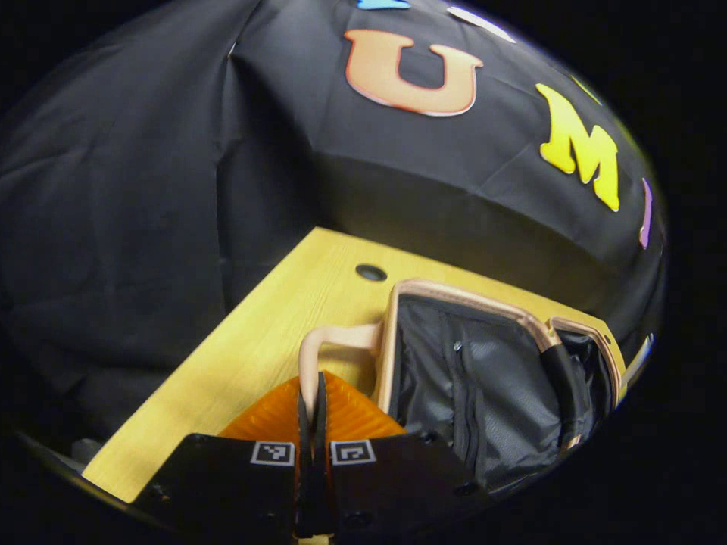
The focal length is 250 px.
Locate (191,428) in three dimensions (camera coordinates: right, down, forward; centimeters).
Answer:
(-8.6, 9.7, 7.6)

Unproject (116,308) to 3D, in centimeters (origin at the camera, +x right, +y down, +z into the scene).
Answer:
(-43.8, 7.5, 25.3)

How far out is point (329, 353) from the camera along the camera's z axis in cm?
17.8

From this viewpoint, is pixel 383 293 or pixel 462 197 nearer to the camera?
pixel 383 293

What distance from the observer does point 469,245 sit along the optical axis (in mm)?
453

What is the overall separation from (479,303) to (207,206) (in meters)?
0.46

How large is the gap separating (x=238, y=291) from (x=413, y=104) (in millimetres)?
588

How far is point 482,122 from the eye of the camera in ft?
1.09

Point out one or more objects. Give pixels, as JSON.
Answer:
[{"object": "pale pink handle", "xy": [310, 356]}]

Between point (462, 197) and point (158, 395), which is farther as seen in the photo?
point (462, 197)

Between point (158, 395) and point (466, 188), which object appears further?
point (466, 188)

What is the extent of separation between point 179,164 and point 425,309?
43.9 centimetres

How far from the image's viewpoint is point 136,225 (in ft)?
0.82

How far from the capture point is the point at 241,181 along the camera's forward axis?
0.39 metres

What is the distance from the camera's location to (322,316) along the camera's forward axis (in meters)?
0.22

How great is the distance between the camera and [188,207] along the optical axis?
1.061 ft

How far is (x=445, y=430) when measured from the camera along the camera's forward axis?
0.12 metres

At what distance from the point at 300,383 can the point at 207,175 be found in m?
0.42
